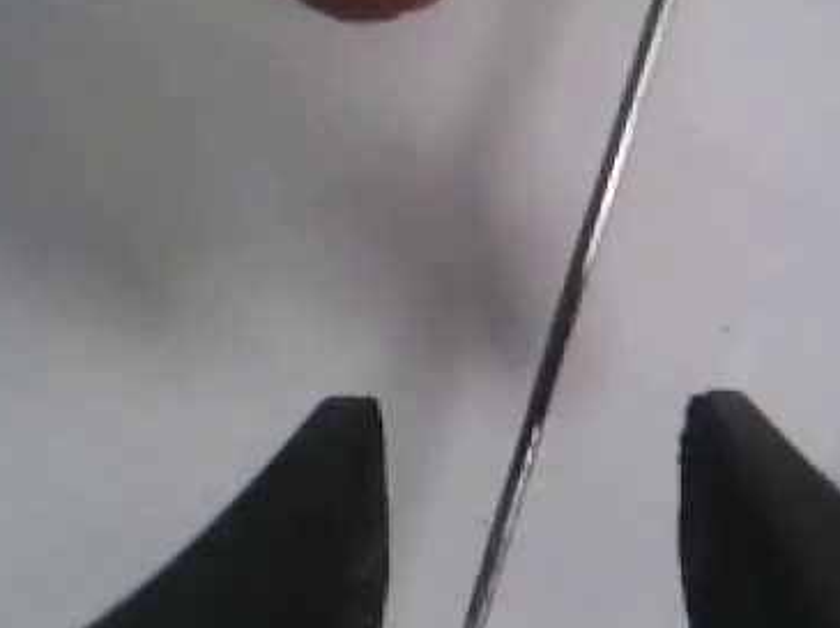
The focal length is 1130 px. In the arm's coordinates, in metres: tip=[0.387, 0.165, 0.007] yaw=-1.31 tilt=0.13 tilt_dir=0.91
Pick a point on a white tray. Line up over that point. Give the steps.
White tray: at (125, 208)
Where the gripper would land: (545, 404)
Gap right in the image ≈ -0.051 m
Gap up in the image ≈ 0.022 m
Image right, in the arm's axes = (cos(yaw), sin(yaw)) = (cos(-1.31), sin(-1.31)) = (0.258, -0.966)
Image up, in the arm's axes = (-sin(yaw), cos(yaw)) = (0.966, 0.258)
Move = gap right * image right + gap up * image up = -0.051 * (0.258, -0.966) + 0.022 * (0.966, 0.258) = (0.008, 0.055) m
Target = tip + move = (0.387, 0.165) + (0.008, 0.055) = (0.395, 0.220) m
Distance to move = sqrt(0.008^2 + 0.055^2) = 0.056 m
Lined up before the move (within 0.02 m)? 0.056 >= 0.02, so no
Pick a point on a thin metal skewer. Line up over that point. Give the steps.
Thin metal skewer: at (509, 518)
Where the gripper would land: (545, 404)
Gap right in the image ≈ -0.004 m
Gap up in the image ≈ -0.015 m
Image right, in the arm's axes = (cos(yaw), sin(yaw)) = (cos(-1.31), sin(-1.31)) = (0.258, -0.966)
Image up, in the arm's axes = (-sin(yaw), cos(yaw)) = (0.966, 0.258)
Move = gap right * image right + gap up * image up = -0.004 * (0.258, -0.966) + (-0.015) * (0.966, 0.258) = (-0.016, 0.000) m
Target = tip + move = (0.387, 0.165) + (-0.016, 0.000) = (0.371, 0.165) m
Distance to move = sqrt((-0.016)^2 + 0.000^2) = 0.016 m
Lined up before the move (within 0.02 m)? 0.016 < 0.02, so yes
